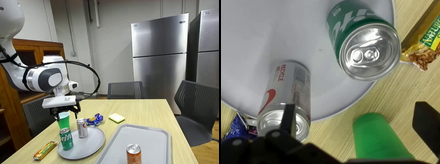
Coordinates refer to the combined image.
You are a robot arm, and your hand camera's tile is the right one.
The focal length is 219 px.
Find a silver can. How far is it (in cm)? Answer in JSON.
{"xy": [287, 86], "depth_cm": 24.2}
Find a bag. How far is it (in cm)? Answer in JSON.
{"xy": [238, 128], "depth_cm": 31.1}
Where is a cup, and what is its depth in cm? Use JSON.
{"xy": [377, 137], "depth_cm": 30.1}
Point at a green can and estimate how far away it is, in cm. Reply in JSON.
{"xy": [359, 35], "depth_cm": 17.8}
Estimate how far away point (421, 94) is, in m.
0.342
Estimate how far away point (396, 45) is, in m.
0.184
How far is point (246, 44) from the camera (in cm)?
28.4
